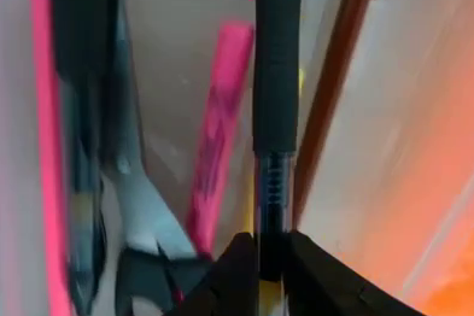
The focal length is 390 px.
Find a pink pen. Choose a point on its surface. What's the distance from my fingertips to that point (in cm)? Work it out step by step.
Where the fingertips would meet: at (268, 247), depth ≈ 10.9 cm
Pink pen: at (235, 34), depth ≈ 10.8 cm
Forward = object depth − fingertip depth = 10.8 − 10.9 = -0.1 cm
Right of the fingertips ≈ -0.9 cm
Down from the fingertips ≈ -5.9 cm
Total distance = √(forward² + right² + down²) = √((-0.1)² + (-0.9)² + (-5.9)²) = 6.0 cm
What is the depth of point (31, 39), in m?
0.10
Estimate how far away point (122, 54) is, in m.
0.09
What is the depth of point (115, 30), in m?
0.09
